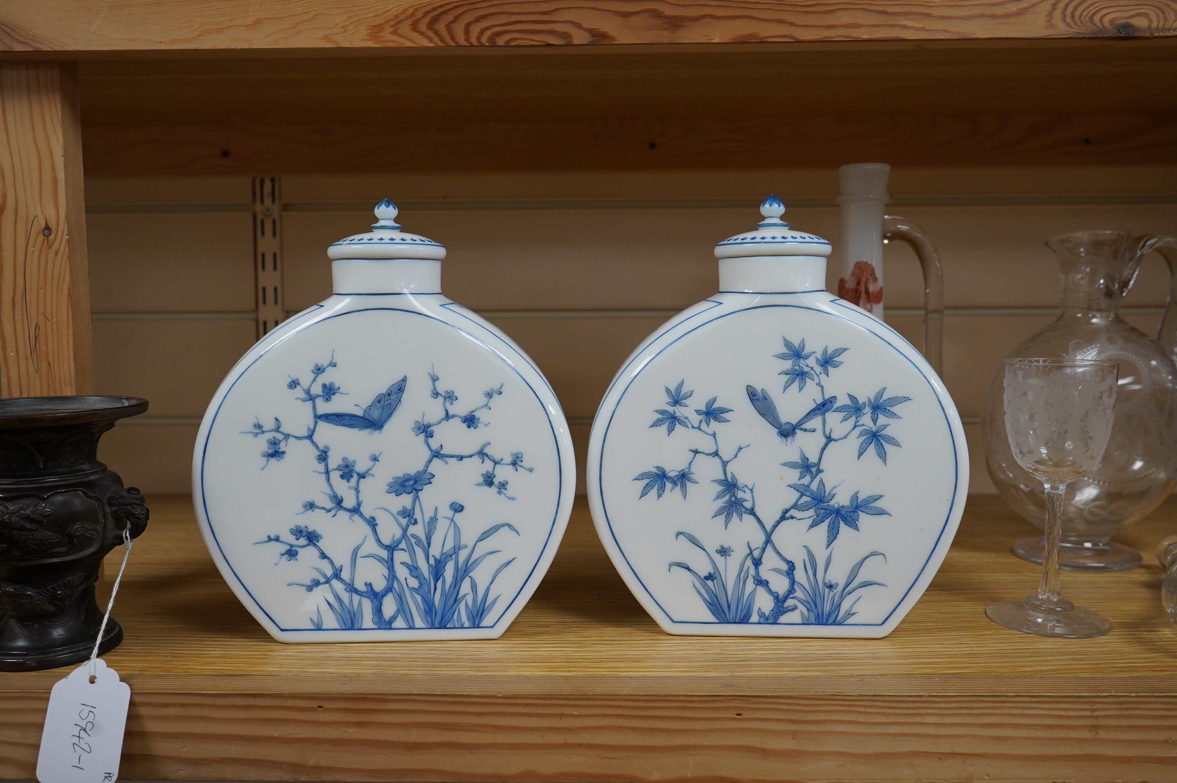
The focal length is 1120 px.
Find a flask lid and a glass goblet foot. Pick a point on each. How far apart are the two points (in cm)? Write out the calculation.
Flask lid: pixel (772, 237), depth ≈ 59.8 cm
Glass goblet foot: pixel (1049, 618), depth ≈ 61.9 cm
Difference across the image ≈ 26.0 cm
Depth difference = 61.9 - 59.8 = 2.1 cm
Total distance = sqrt(difference across the image^2 + depth difference^2) = sqrt(26.0^2 + 2.1^2) = 26.1 cm
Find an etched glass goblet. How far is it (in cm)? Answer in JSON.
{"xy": [1056, 458], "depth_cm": 60.1}
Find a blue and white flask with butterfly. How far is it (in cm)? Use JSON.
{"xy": [778, 455], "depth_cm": 59.7}
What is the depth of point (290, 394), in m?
0.594
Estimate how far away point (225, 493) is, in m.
0.593
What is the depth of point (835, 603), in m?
0.606
